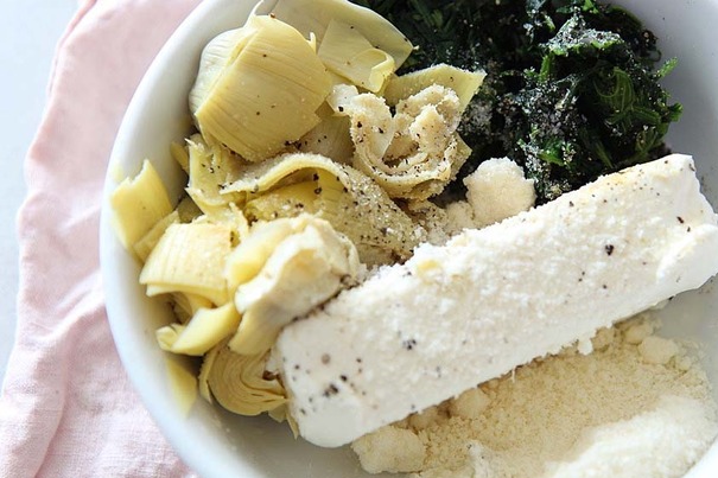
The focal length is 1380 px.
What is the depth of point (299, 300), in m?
0.319
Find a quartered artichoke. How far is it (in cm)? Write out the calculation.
Pixel: (259, 88)
Endpoints: (218, 142), (299, 32)
Span in pixels = sqrt((299 - 218)^2 + (142 - 32)^2) = 137 px
Physical span: about 3.4 cm
Distance = focal length * physical span / span in pixels = 1380 * 3.4 / 137 = 34.2 cm
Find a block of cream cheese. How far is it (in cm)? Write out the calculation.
Pixel: (499, 298)
Endpoints: (288, 394), (709, 205)
Span in pixels = sqrt((709 - 288)^2 + (394 - 205)^2) = 461 px
Physical span: about 11.1 cm
Distance = focal length * physical span / span in pixels = 1380 * 11.1 / 461 = 33.2 cm
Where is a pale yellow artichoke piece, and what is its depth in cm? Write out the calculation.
Pixel: (342, 203)
Endpoints: (264, 163), (418, 243)
Span in pixels = sqrt((418 - 264)^2 + (243 - 163)^2) = 174 px
Physical span: about 4.4 cm
Distance = focal length * physical span / span in pixels = 1380 * 4.4 / 174 = 34.9 cm
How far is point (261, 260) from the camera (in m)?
0.319
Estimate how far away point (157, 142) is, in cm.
34.6
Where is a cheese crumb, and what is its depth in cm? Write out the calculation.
Pixel: (499, 191)
Endpoints: (466, 199), (533, 180)
Span in pixels = sqrt((533 - 466)^2 + (199 - 180)^2) = 70 px
Physical span: about 1.8 cm
Distance = focal length * physical span / span in pixels = 1380 * 1.8 / 70 = 35.5 cm
